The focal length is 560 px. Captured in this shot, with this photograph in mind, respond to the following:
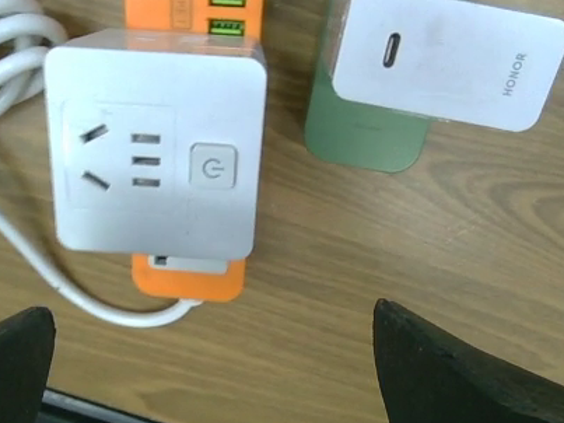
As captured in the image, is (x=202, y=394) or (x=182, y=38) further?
(x=202, y=394)

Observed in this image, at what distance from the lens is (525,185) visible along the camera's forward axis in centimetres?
25.1

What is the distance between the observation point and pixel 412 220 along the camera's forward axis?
0.844 feet

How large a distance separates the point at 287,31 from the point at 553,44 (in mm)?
108

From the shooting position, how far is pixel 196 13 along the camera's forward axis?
7.67 inches

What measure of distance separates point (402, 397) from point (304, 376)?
0.169 m

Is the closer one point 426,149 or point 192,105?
point 192,105

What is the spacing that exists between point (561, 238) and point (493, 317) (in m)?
0.048

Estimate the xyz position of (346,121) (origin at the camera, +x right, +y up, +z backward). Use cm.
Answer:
(2.3, 3.3, -21.1)

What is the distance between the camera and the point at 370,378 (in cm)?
29.0

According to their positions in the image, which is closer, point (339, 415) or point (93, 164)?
point (93, 164)

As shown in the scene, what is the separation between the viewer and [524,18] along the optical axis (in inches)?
5.65

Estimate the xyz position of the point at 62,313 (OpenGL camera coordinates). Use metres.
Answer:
(-0.114, -0.053, -0.276)

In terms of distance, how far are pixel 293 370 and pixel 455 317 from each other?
8.6 centimetres

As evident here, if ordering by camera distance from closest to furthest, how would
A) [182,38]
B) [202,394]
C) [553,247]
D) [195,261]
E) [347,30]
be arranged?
1. [347,30]
2. [182,38]
3. [195,261]
4. [553,247]
5. [202,394]

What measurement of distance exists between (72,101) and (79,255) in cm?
13.6

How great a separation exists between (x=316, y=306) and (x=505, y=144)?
11.1 cm

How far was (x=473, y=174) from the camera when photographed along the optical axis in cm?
24.9

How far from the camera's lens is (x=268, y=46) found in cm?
22.9

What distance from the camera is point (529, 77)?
14.8cm

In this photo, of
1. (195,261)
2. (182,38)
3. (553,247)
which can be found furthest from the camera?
(553,247)

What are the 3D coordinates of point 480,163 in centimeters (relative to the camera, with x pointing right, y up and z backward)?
(8.5, 2.0, -24.7)

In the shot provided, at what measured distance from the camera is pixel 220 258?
16.5 centimetres
